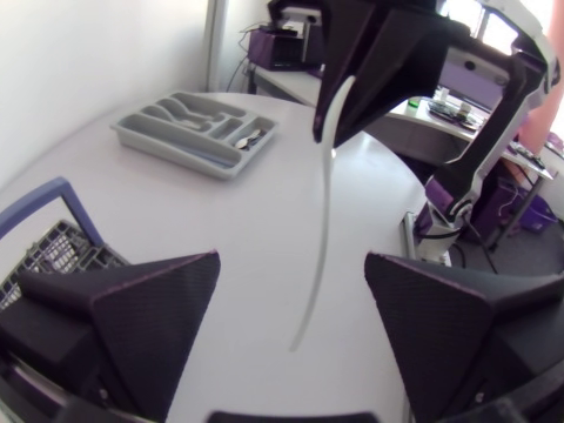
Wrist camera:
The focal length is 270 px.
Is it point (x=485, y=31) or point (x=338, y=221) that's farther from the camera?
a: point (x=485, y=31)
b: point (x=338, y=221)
a
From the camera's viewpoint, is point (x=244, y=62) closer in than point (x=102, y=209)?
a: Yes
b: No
b
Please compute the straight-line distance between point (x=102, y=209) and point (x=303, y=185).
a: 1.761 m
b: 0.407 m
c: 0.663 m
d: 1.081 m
b
